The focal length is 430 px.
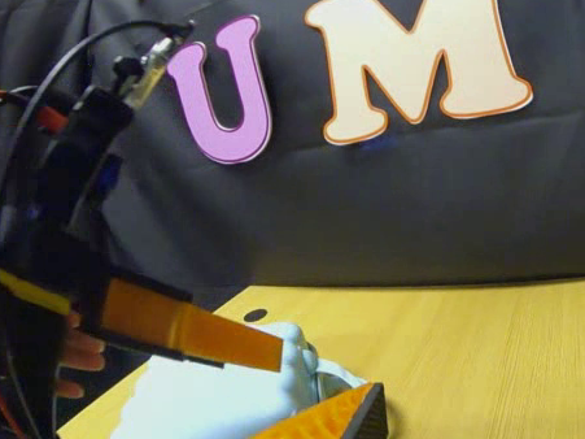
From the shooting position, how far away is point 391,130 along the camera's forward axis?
68.5cm

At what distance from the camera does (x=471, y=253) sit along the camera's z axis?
67.8 centimetres

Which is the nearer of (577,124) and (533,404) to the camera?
(533,404)

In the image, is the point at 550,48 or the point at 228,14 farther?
the point at 228,14

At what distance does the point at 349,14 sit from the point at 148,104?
1.841 feet

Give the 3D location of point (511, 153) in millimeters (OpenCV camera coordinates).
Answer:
(344, -123, 586)

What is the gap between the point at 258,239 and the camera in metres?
0.910

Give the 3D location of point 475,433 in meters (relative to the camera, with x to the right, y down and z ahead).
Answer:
(0.181, 0.285, 0.389)

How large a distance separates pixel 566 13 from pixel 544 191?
0.351 metres

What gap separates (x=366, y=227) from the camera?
0.767m

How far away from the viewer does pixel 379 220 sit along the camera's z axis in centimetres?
74.8

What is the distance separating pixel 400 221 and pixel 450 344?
0.269 meters

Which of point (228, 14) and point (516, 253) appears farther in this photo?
point (228, 14)

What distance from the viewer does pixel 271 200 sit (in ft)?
2.815

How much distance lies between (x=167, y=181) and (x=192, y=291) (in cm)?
33.0

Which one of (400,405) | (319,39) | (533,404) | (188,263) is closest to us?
(533,404)

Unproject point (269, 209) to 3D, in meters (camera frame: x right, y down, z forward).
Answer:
(-0.050, -0.022, 0.868)

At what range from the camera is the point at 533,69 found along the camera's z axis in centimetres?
53.4

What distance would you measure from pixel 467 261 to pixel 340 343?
281mm

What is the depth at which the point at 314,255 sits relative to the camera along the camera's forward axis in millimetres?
852

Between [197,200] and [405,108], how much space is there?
0.542m

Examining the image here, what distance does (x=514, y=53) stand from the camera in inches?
21.51

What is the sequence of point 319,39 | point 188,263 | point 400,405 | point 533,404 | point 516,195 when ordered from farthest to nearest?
1. point 188,263
2. point 319,39
3. point 516,195
4. point 400,405
5. point 533,404
